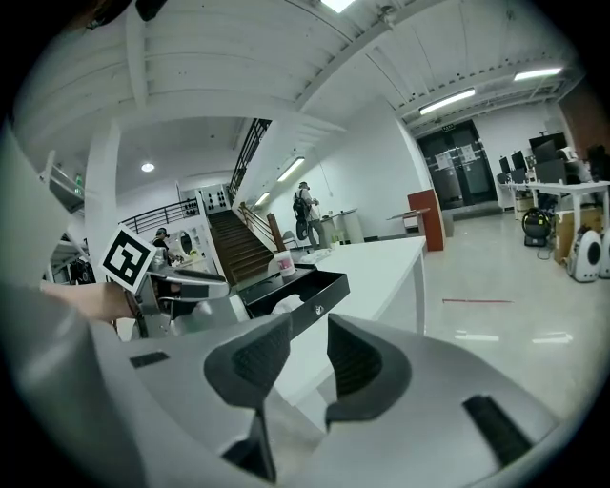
I need to know which of the spot at (422, 229) and the box seen at (311, 291) is farther from the camera.
a. the spot at (422, 229)
b. the box seen at (311, 291)
Answer: a. the spot at (422, 229)
How much farther from the camera is the spot at (335, 171) than the spot at (397, 175)?
a. 0.98 m
b. 1.42 m
Answer: a. 0.98 m
Please give distance of the box seen at (311, 291) from the spot at (274, 287).
a. 0.49 m
b. 0.12 m
c. 0.06 m
d. 0.24 m
Answer: b. 0.12 m
Which is closer to where the photo was taken from, the spot at (426, 184) or the spot at (274, 287)?
a. the spot at (274, 287)
b. the spot at (426, 184)
Answer: a. the spot at (274, 287)
